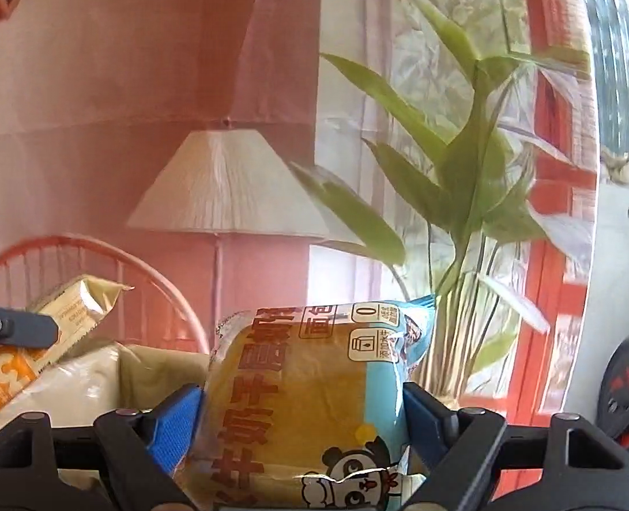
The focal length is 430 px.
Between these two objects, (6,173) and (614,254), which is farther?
(614,254)

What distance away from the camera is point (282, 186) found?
1.577 ft

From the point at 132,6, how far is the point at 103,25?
0.147 ft

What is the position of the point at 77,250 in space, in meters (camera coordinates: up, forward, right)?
(0.010, 0.485, -0.297)

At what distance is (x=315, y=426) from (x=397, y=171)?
40.9cm

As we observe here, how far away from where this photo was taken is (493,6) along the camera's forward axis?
45.5 cm

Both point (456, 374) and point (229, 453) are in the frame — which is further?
point (456, 374)

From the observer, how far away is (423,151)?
0.480 meters

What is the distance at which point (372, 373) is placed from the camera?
12.5cm

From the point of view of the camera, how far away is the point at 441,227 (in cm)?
49.0

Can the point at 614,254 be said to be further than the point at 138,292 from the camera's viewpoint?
Yes

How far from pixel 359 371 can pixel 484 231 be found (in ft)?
1.357

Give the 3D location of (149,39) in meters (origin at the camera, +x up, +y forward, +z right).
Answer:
(0.268, 0.453, -0.197)

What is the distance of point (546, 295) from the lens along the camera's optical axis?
503mm

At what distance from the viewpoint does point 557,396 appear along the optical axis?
0.519m

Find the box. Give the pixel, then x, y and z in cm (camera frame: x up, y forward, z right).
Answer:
[152,363], at (-9.3, 34.9, -14.1)

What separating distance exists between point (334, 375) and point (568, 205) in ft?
1.630

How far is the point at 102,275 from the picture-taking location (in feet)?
1.607
